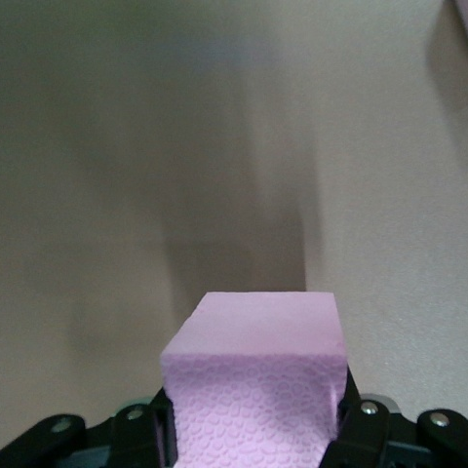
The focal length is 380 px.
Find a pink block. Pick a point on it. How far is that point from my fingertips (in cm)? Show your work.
Where the fingertips would meet: pixel (264, 372), depth ≈ 16.4 cm
Pink block: pixel (254, 365), depth ≈ 11.5 cm
Forward = object depth − fingertip depth = 11.5 − 16.4 = -4.9 cm
Right of the fingertips ≈ 0.0 cm
Down from the fingertips ≈ -2.0 cm
Distance = √(forward² + right² + down²) = √((-4.9)² + 0.0² + (-2.0)²) = 5.3 cm
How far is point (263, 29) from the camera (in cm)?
20.4
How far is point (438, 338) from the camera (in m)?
0.218
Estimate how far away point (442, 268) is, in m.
0.213
